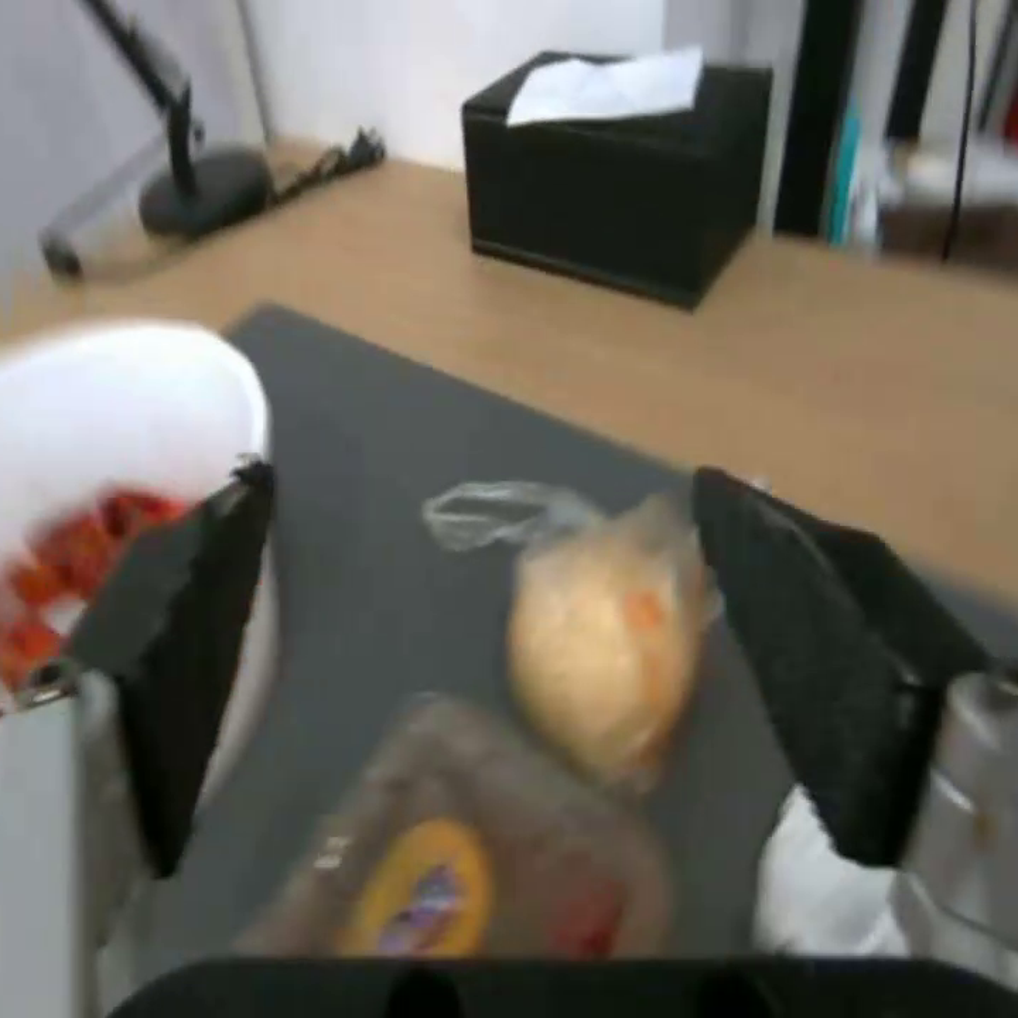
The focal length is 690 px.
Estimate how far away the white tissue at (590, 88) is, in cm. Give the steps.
Actual size ≈ 13.2 cm
Opposite edges: (517, 95), (698, 78)
Size in pixels = √((698 - 517)² + (95 - 78)²) = 182 px
Distance = focal length × actual size / size in pixels = 690 × 13.2 / 182 = 50.0 cm
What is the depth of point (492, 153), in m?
0.560
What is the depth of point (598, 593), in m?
0.265
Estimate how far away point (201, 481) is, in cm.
36.9
